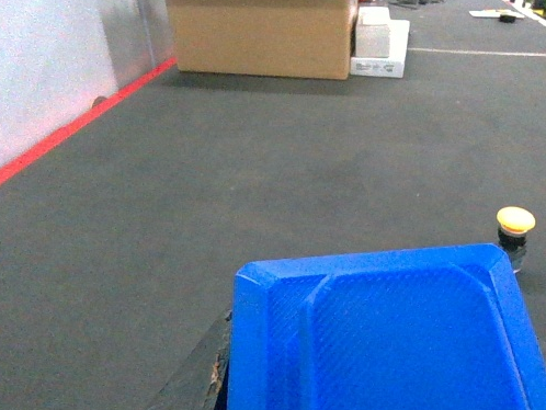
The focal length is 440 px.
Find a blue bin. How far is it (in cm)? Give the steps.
Location: (395, 354)
Opposite edges: (231, 351), (539, 351)
Size in pixels = 539 − 231 = 308 px
Real size ≈ 4.6 cm
Depth = focal length × real size / size in pixels = 440 × 4.6 / 308 = 6.6 cm
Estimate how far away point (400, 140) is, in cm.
84.4
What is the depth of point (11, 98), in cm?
76.5
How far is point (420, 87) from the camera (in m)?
1.117
